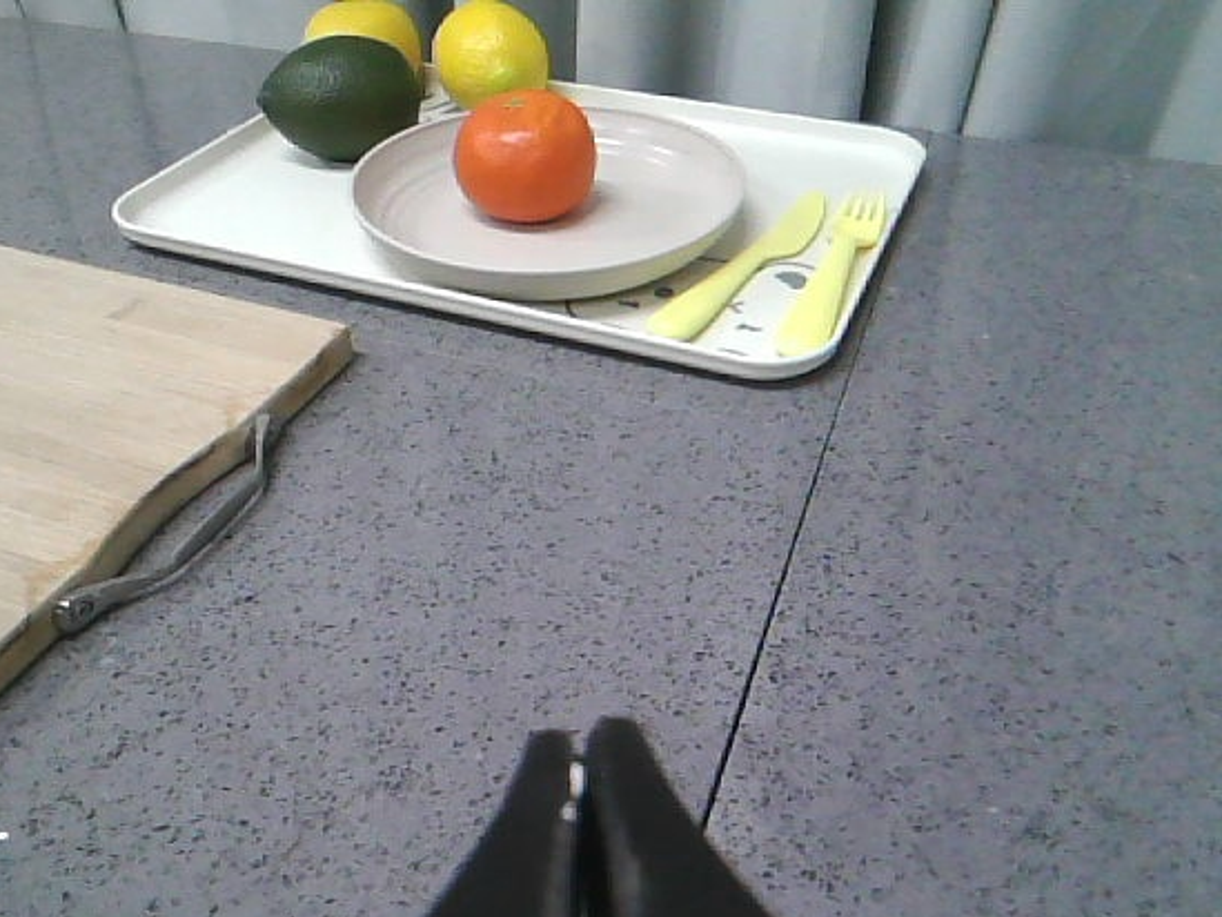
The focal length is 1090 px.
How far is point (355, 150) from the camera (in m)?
0.615
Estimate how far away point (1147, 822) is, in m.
0.299
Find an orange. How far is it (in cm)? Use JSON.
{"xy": [526, 154], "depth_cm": 52.5}
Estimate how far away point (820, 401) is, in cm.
45.1
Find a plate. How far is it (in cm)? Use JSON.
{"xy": [668, 188], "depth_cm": 58.9}
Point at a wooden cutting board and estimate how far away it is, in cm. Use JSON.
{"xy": [61, 401], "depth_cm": 42.9}
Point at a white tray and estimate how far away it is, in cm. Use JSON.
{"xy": [250, 201], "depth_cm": 59.5}
